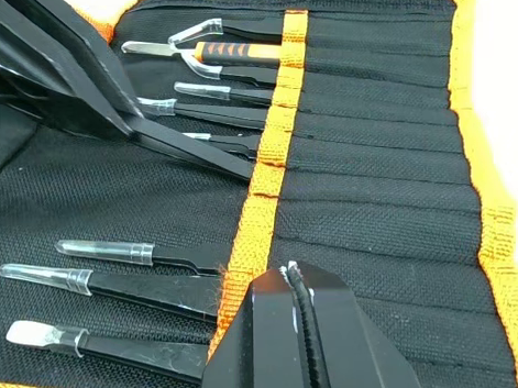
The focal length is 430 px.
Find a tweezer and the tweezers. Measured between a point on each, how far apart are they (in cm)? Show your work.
Tweezer: at (177, 361), depth ≈ 10.3 cm
Tweezers: at (31, 54), depth ≈ 11.5 cm
Difference in the image plane ≈ 8.9 cm
Depth difference = 11.5 - 10.3 = 1.2 cm
Total distance = √(difference in the image plane² + depth difference²) = √(8.9² + 1.2²) = 9.0 cm
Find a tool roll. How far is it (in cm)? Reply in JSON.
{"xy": [375, 188], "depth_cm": 13.6}
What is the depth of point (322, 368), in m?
0.06
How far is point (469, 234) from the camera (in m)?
0.12
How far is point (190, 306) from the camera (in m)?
0.11
